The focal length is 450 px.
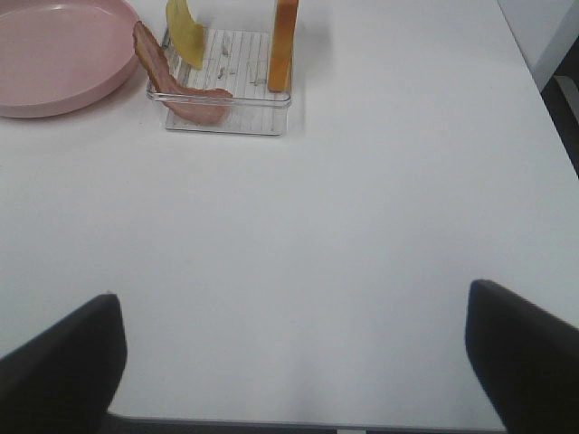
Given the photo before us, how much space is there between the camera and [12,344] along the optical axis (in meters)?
0.322

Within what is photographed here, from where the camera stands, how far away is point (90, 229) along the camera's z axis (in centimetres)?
37.9

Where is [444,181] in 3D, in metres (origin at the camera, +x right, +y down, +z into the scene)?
(0.148, -0.018, 0.433)

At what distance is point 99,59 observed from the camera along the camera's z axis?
1.628 feet

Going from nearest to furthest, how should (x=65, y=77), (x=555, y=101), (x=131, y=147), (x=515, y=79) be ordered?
(x=131, y=147), (x=65, y=77), (x=515, y=79), (x=555, y=101)

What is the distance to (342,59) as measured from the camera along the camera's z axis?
0.532 m

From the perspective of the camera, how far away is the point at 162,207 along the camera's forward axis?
0.396 m

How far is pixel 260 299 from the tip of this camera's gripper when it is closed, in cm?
23.7

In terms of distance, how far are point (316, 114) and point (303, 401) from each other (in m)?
0.282

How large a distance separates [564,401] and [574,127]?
6.166 ft

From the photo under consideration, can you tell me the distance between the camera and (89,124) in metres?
0.448

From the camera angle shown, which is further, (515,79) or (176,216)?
(515,79)

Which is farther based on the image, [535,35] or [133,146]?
[535,35]

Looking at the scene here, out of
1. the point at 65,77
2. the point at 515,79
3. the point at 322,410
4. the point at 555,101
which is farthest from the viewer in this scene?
the point at 555,101

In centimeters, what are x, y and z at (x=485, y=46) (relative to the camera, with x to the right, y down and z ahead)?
(24.1, -18.9, 56.3)

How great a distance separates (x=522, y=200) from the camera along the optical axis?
425 millimetres

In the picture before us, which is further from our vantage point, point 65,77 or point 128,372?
point 65,77

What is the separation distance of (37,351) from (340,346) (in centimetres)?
27.3

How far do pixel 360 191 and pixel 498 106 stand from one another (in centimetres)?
20.5

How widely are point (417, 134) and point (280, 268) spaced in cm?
21.2

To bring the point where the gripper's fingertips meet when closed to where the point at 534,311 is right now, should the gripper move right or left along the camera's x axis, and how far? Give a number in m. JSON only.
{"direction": "right", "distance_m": 0.053}

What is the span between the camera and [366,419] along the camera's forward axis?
308 millimetres

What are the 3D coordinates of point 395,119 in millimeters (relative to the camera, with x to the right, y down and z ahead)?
(112, -85, 478)

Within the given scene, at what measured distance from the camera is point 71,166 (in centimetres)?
41.6

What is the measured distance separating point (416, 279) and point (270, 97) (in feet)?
0.796

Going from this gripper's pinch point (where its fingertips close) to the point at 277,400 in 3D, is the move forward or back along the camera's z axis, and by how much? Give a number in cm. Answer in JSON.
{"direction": "forward", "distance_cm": 19.1}

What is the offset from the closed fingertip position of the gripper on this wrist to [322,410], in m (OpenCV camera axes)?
(0.022, 0.111, 0.189)
